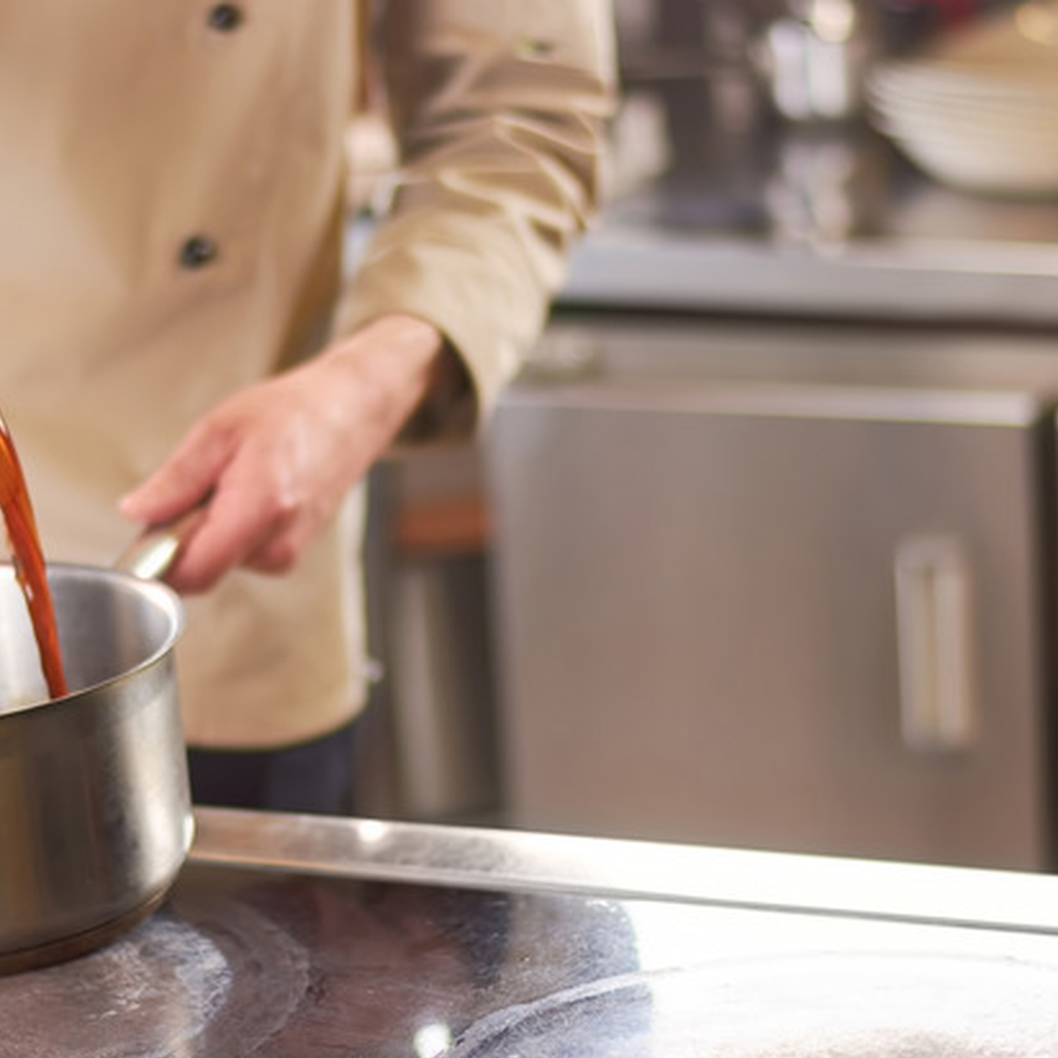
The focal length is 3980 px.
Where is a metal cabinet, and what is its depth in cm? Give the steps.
Location: (774, 594)
Edge pixels: (491, 481), (1046, 697)
Span in the image = √((1046 − 491)² + (697 − 481)²) = 596 px
Physical span ≈ 39.3 cm
Depth = focal length × physical span / span in the image = 3980 × 39.3 / 596 = 262.4 cm
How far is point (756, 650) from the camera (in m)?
2.646
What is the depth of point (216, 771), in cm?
194.3
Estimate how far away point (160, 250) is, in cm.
186.2
